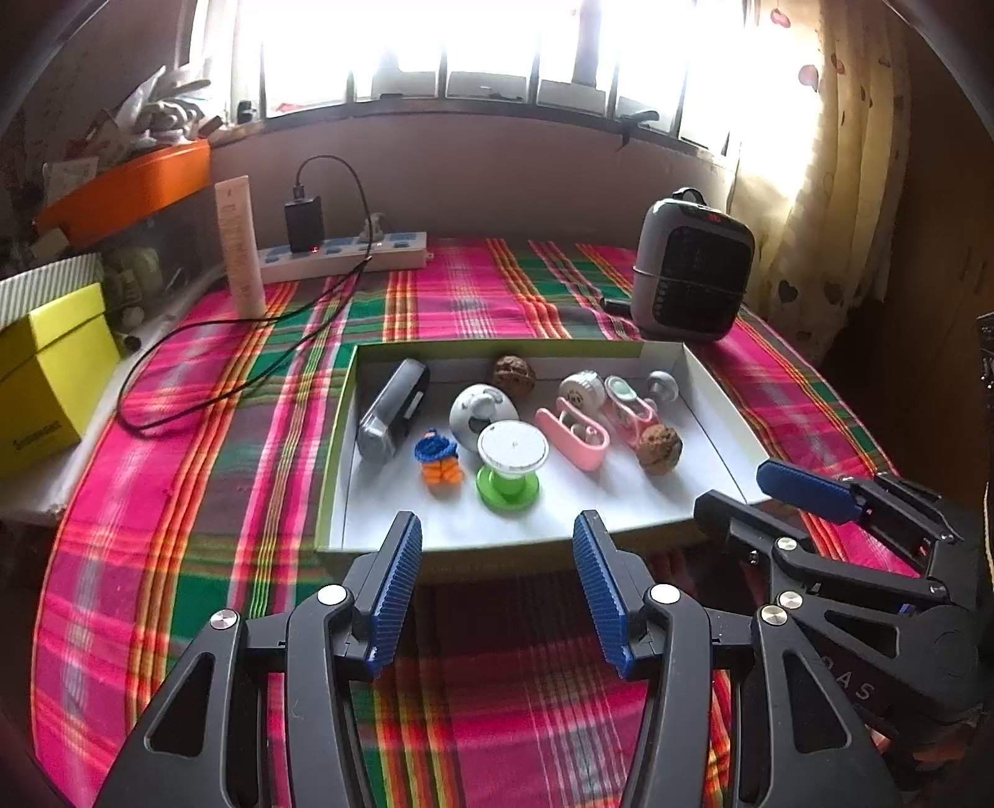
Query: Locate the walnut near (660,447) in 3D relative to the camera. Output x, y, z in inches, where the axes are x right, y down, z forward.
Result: 3.6, 0.6, 7.9
